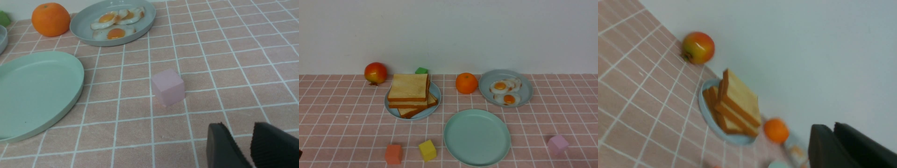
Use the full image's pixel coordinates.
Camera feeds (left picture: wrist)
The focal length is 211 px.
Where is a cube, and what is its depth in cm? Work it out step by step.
Location: (168, 86)
Edges: (162, 72), (175, 103)
Apparent size = √((175 - 162)² + (103 - 72)²) = 34 px
Physical size ≈ 4.7 cm
Depth = focal length × physical size / apparent size = 211 × 4.7 / 34 = 29.2 cm
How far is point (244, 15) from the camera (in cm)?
44.4
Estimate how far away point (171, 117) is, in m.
0.281
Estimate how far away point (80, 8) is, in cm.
54.3
